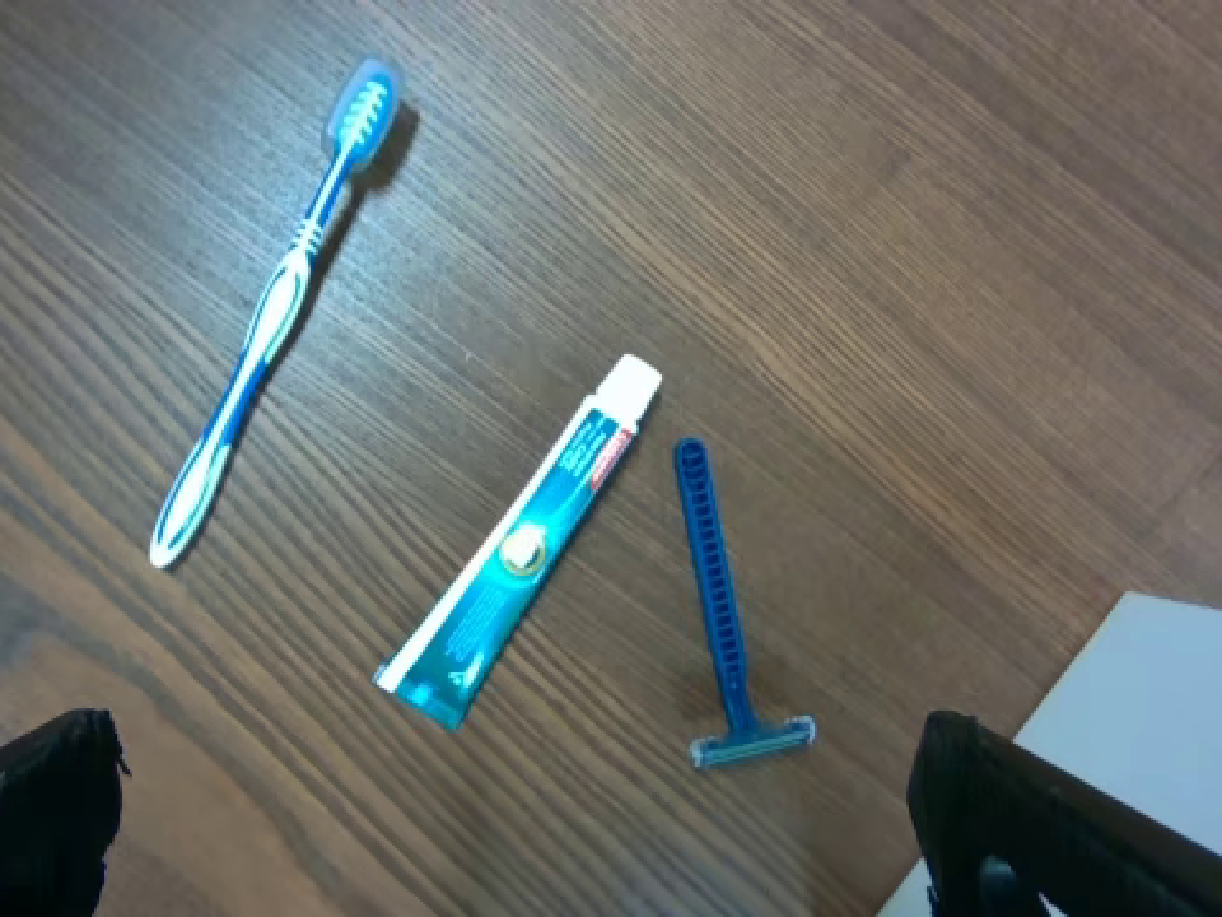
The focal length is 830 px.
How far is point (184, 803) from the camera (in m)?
0.292
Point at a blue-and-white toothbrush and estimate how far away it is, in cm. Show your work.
Location: (370, 100)
Endpoints: (157, 567), (386, 64)
Span in pixels = √((386 − 157)² + (567 − 64)²) = 553 px
Actual span ≈ 18.9 cm
Depth = focal length × actual span ÷ span in pixels = 830 × 18.9 ÷ 553 = 28.4 cm
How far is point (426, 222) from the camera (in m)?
0.295
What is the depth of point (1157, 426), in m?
0.307
